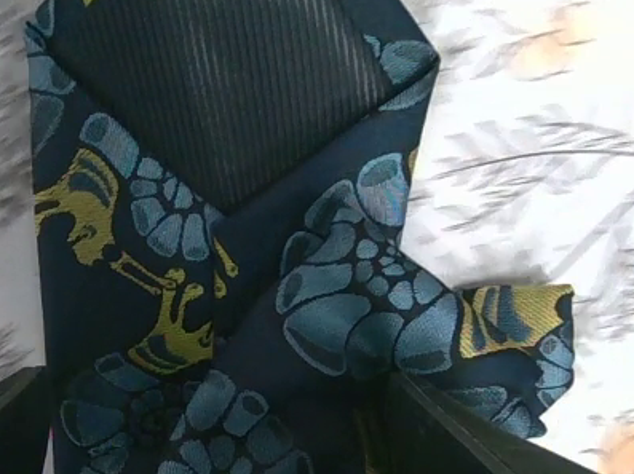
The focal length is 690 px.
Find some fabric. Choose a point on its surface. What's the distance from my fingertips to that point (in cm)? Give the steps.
Where the fingertips would meet: pixel (220, 383), depth ≈ 14.9 cm
Fabric: pixel (238, 313), depth ≈ 14.6 cm
Ahead = object depth − fingertip depth = 14.6 − 14.9 = -0.3 cm
Right of the fingertips ≈ 0.4 cm
Down from the fingertips ≈ -1.5 cm
Straight-line distance = √(ahead² + right² + down²) = √((-0.3)² + 0.4² + (-1.5)²) = 1.6 cm
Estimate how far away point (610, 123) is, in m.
0.146
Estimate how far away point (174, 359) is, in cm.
14.8
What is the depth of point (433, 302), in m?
0.139
